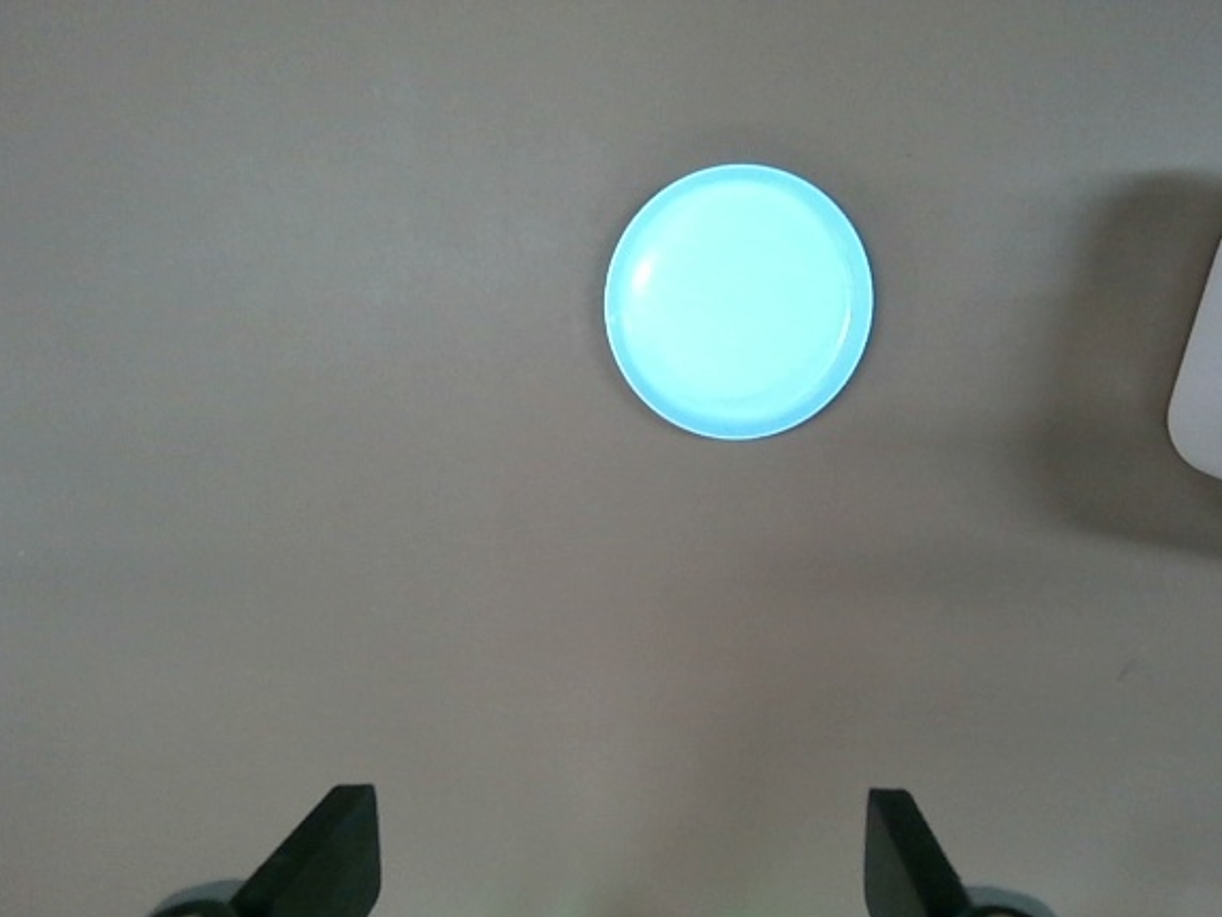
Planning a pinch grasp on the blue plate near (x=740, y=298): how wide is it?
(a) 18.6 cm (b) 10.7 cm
a
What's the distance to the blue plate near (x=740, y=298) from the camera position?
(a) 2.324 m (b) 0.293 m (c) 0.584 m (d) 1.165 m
c
